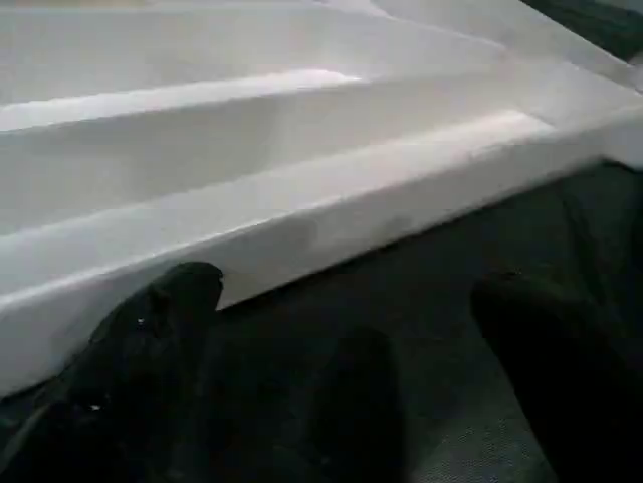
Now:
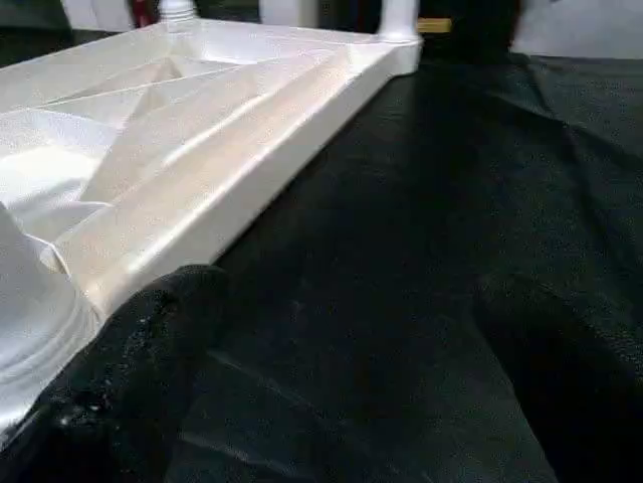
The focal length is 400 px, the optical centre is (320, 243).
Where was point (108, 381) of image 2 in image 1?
on the gripper
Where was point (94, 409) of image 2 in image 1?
on the gripper
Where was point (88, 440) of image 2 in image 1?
on the gripper
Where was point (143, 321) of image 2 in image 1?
on the gripper
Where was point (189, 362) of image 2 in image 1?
on the gripper
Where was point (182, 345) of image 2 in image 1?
on the gripper
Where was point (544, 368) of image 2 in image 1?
on the gripper
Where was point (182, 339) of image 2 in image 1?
on the gripper
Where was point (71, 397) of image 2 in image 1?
on the gripper
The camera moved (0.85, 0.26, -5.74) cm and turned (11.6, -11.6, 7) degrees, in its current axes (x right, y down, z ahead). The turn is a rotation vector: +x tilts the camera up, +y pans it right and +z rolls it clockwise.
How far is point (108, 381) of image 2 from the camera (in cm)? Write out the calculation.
In image 1: it moves with the camera, so can't triangulate
Depth ~ 6.3 cm
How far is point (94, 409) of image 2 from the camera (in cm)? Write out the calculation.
In image 1: it moves with the camera, so can't triangulate
Depth ~ 6.0 cm
